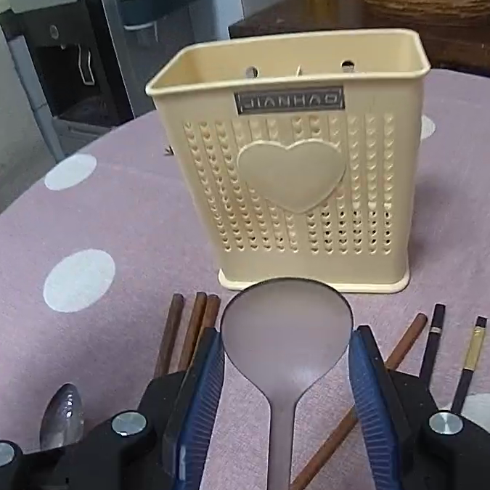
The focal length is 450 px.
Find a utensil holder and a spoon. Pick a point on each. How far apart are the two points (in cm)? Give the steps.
Utensil holder: at (295, 136), depth ≈ 22.0 cm
Spoon: at (61, 427), depth ≈ 22.3 cm
Offset in the image plane ≈ 21.6 cm
Depth offset = 22.3 − 22.0 = 0.3 cm
Total distance = √(offset in the image plane² + depth offset²) = √(21.6² + 0.3²) = 21.6 cm
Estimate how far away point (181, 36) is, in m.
0.978
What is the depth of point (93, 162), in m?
0.490
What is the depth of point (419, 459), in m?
0.073
